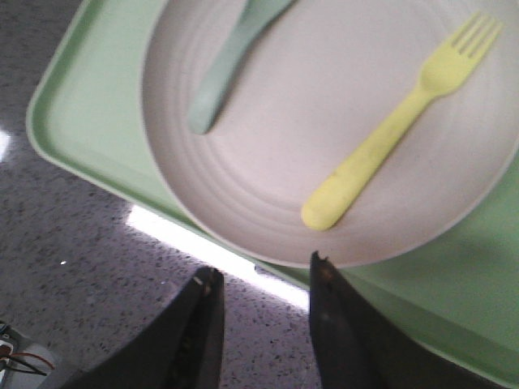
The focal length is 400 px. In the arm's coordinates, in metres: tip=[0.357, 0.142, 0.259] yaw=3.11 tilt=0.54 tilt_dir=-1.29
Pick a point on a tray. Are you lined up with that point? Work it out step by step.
Tray: pixel (449, 292)
Going straight down, the gripper lands at: (301, 271)
Offset right in the picture ≈ 0.083 m
Offset up in the picture ≈ -0.014 m
Picture right, in the arm's axes = (cos(yaw), sin(yaw)) = (cos(3.11), sin(3.11)) = (-1.000, 0.032)
Picture up, in the arm's axes = (-sin(yaw), cos(yaw)) = (-0.032, -1.000)
Move = offset right * picture right + offset up * picture up = 0.083 * (-1.000, 0.032) + (-0.014) * (-0.032, -1.000) = (-0.083, 0.017) m
Target = tip + move = (0.357, 0.142) + (-0.083, 0.017) = (0.274, 0.159) m
Distance to move = sqrt((-0.083)^2 + 0.017^2) = 0.085 m
Lined up (within 0.02 m)? 0.085 >= 0.02, so no
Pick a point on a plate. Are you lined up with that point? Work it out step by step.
Plate: pixel (336, 62)
Going straight down, the gripper lands at: (301, 271)
Offset right in the picture ≈ 0.025 m
Offset up in the picture ≈ 0.131 m
Picture right, in the arm's axes = (cos(yaw), sin(yaw)) = (cos(3.11), sin(3.11)) = (-1.000, 0.032)
Picture up, in the arm's axes = (-sin(yaw), cos(yaw)) = (-0.032, -1.000)
Move = offset right * picture right + offset up * picture up = 0.025 * (-1.000, 0.032) + 0.131 * (-0.032, -1.000) = (-0.029, -0.130) m
Target = tip + move = (0.357, 0.142) + (-0.029, -0.130) = (0.328, 0.012) m
Distance to move = sqrt((-0.029)^2 + (-0.130)^2) = 0.133 m
Lined up (within 0.02 m)? 0.133 >= 0.02, so no
